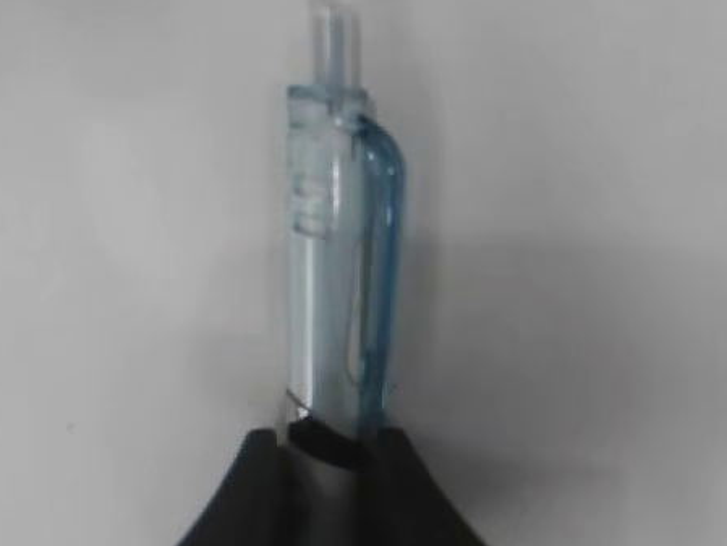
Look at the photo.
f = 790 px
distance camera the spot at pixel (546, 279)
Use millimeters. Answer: 112
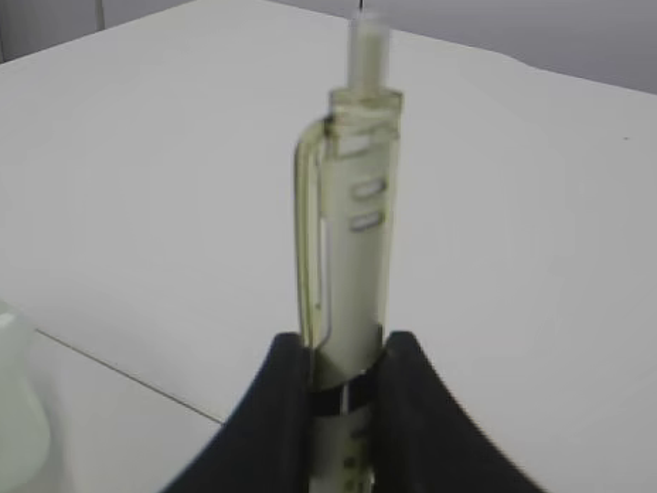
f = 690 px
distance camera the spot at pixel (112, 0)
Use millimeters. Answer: 1122
